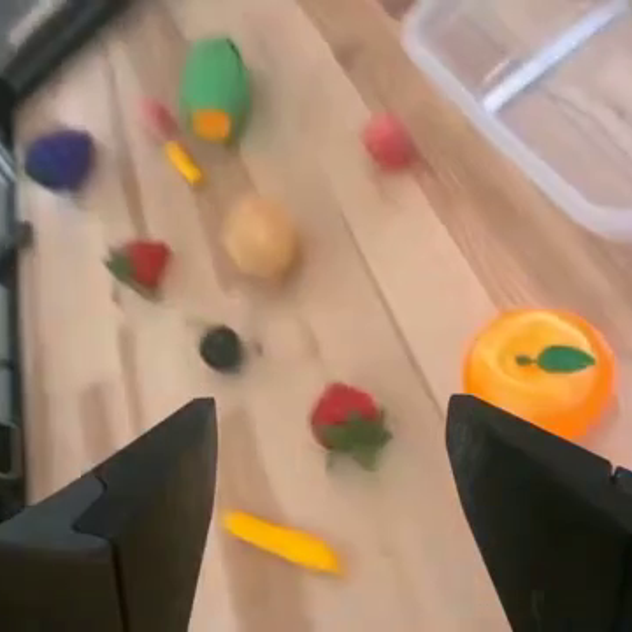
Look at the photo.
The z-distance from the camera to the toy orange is 20.0 cm.
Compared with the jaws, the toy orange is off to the right.
